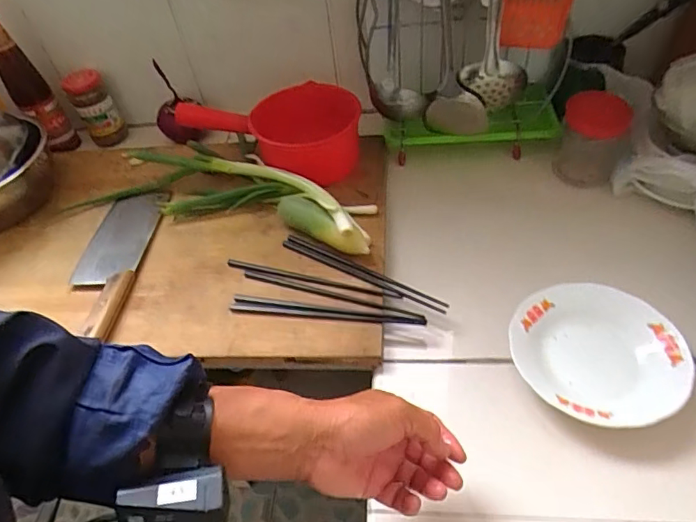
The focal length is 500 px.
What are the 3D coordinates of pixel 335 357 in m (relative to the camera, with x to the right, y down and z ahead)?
(-0.014, 0.108, 0.564)

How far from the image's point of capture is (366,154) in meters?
0.81

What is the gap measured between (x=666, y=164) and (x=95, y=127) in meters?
0.92

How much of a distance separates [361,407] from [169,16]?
733 millimetres

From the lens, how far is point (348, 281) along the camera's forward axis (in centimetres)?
62.7

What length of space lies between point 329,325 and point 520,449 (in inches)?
9.50

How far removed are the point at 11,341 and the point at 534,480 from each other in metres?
0.44

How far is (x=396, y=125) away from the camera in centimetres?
74.9

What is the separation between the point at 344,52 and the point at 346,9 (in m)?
0.11

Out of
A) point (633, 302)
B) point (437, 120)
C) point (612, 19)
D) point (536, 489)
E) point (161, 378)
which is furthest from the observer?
point (612, 19)

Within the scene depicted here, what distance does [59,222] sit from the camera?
2.509ft

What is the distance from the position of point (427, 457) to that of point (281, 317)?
255mm

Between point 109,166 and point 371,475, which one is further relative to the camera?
point 109,166

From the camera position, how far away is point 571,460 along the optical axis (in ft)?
1.55

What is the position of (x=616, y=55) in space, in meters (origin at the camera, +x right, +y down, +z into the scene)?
(0.405, -0.309, 0.753)

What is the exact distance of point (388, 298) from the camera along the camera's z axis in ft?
1.98

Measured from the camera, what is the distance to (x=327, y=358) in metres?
0.57

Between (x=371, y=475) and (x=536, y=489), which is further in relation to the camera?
(x=536, y=489)

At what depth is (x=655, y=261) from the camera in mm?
703

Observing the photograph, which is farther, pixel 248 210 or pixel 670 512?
pixel 248 210

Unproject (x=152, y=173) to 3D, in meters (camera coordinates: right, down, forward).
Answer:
(-0.316, -0.142, 0.808)

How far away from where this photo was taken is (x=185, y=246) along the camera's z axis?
695 millimetres

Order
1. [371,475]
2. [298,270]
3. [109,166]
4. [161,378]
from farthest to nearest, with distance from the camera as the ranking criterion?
[109,166] → [298,270] → [371,475] → [161,378]
